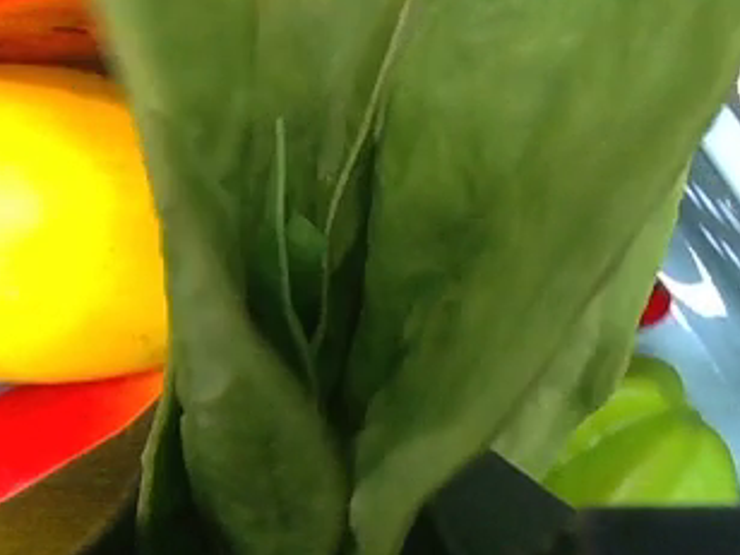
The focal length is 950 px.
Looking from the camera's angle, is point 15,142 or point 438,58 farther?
point 15,142

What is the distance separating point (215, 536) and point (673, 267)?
0.148 m

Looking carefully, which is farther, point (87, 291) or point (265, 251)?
point (87, 291)

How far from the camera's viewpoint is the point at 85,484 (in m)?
0.090

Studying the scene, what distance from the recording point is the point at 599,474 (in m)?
0.179

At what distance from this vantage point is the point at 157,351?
0.179 meters

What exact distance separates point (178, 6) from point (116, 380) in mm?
116

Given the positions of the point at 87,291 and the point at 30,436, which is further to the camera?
the point at 30,436

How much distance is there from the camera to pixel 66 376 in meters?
0.179

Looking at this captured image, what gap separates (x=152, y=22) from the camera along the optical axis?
0.085 metres

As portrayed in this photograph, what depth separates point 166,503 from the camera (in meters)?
0.086

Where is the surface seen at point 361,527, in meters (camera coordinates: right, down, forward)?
(-0.001, 0.023, 0.088)

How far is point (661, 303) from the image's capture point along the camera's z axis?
0.683 feet

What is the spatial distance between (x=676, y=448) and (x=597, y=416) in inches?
0.64

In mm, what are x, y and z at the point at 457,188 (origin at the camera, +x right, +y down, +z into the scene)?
(9, -9, 94)

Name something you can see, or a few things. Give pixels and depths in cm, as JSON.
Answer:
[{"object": "leaves", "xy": [536, 116], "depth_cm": 8.9}]

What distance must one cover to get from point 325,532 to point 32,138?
0.342ft

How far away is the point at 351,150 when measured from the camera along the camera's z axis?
0.333ft
